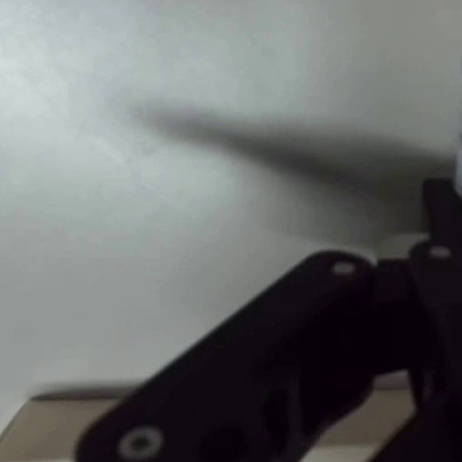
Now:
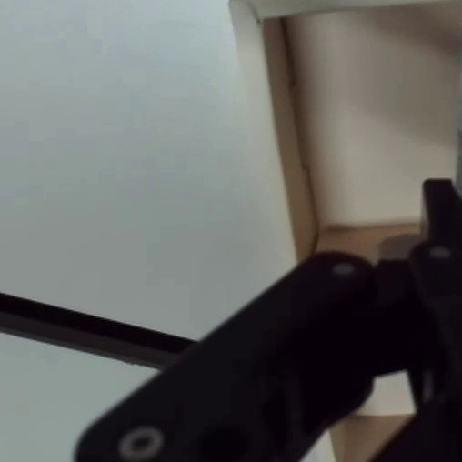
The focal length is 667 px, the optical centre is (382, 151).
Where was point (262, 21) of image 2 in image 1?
out of view
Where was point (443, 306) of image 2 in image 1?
on the gripper
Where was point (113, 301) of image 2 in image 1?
out of view
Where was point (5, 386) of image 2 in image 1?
out of view
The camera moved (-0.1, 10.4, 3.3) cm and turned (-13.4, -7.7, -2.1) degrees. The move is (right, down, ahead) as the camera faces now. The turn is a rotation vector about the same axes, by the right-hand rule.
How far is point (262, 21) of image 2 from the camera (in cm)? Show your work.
Match in image 1: out of view, so can't triangulate
Estimated depth ≈ 16.5 cm
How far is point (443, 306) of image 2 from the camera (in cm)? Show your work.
Match in image 1: it moves with the camera, so can't triangulate
Estimated depth ≈ 10.3 cm
